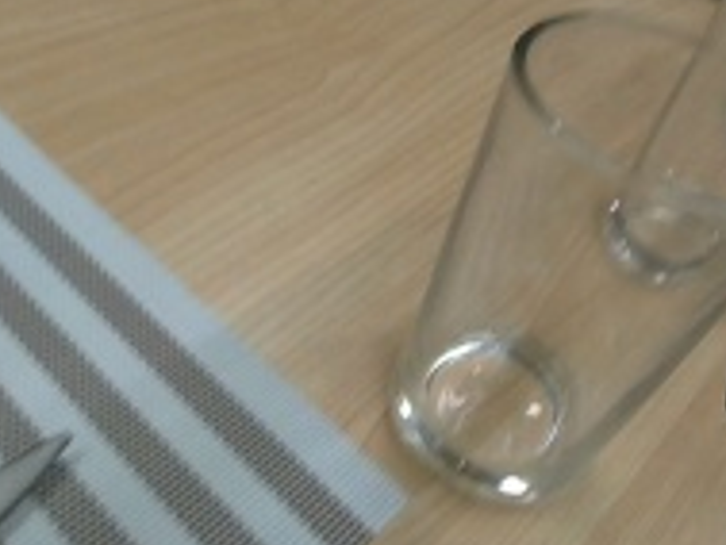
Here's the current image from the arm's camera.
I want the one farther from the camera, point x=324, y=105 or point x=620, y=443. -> point x=324, y=105
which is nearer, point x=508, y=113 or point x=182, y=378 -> point x=508, y=113
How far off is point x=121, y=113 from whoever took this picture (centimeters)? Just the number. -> 29.3
